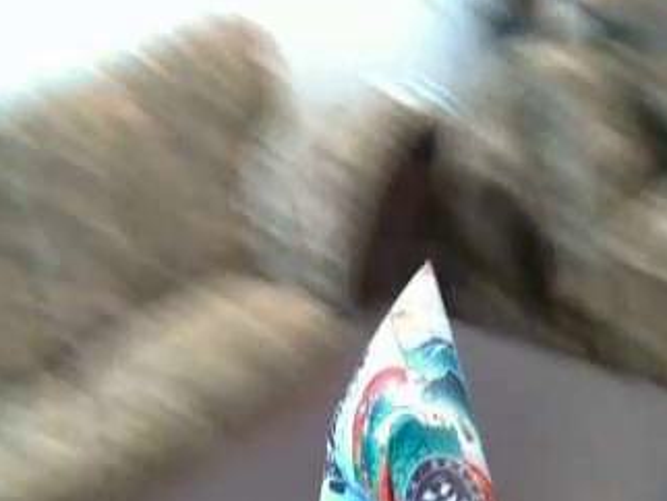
I'm checking: point [624, 174] further than 0.8 m from the camera? (Y/N) Y.
Could you estimate how far point [336, 193] is from the camera? No need to be exact. As far as I can tell, point [336, 193] is 1.3 m from the camera.
depth of point [19, 263]
No need to be exact. The estimated depth of point [19, 263] from the camera is 1.6 m.
